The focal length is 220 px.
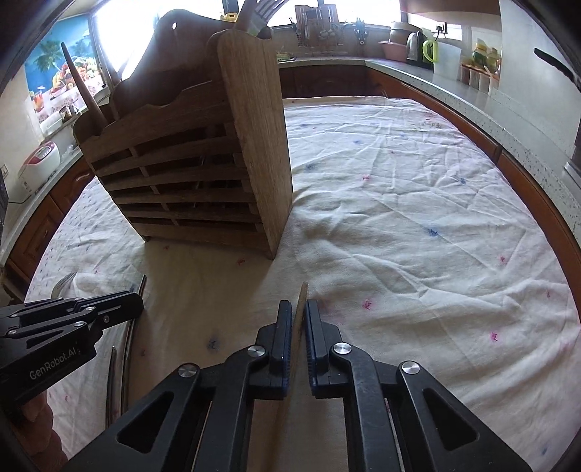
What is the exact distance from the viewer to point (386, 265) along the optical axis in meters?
0.138

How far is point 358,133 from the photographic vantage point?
263 millimetres

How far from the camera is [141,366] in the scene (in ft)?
0.361

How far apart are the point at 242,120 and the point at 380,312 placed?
0.123m

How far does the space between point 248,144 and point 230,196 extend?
3.2 cm

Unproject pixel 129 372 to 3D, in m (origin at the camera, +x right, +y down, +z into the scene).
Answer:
(-0.116, 0.086, 0.107)

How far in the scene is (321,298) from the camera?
0.131m

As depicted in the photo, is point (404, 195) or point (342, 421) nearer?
point (342, 421)

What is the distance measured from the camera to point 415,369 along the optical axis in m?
0.064

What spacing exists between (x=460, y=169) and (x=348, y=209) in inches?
6.45

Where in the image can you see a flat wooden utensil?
(303, 296)

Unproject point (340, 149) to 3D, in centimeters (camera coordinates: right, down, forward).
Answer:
(5.2, -11.6, 23.8)

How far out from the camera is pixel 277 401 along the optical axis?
0.097 meters

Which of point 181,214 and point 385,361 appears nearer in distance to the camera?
point 385,361

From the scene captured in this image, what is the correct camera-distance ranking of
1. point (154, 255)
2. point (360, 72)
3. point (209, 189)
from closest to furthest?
point (209, 189), point (154, 255), point (360, 72)

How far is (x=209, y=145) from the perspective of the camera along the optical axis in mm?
90

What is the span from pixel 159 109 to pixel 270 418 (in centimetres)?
16.1

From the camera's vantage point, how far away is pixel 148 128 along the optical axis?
0.084 meters
